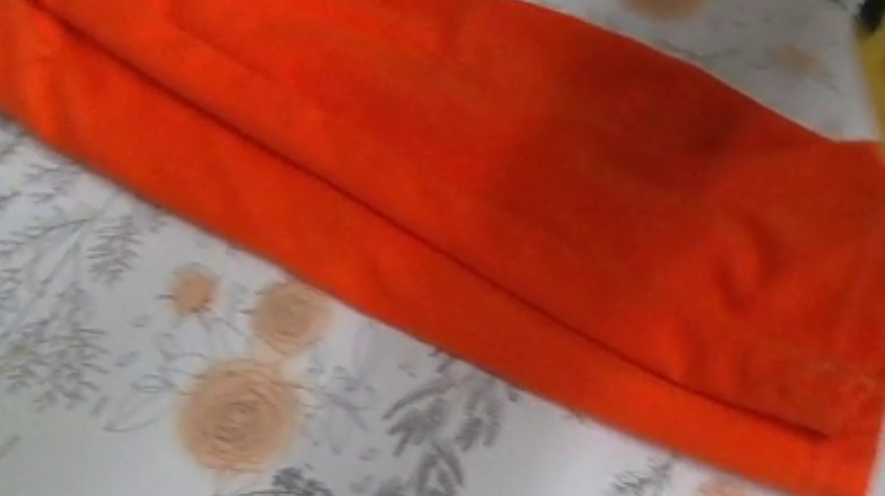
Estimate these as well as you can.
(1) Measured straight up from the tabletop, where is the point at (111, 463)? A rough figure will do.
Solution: It's 0 mm up.
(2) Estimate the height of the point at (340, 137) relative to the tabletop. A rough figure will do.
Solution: Its height is 15 mm.
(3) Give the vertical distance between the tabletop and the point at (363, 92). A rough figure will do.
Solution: It's 15 mm up.
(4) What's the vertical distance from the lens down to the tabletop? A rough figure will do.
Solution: It's 275 mm up.
